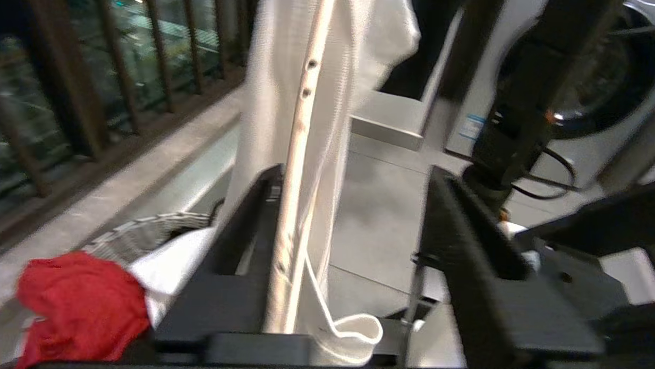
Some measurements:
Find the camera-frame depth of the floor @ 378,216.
122.0 cm.
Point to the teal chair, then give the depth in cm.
This photo doesn't show any teal chair.
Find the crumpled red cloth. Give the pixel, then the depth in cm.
80,307, 51.4 cm
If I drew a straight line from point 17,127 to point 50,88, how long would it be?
10.9 cm.
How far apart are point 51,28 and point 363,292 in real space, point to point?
91.5 cm.
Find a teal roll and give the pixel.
I can't see the teal roll here.
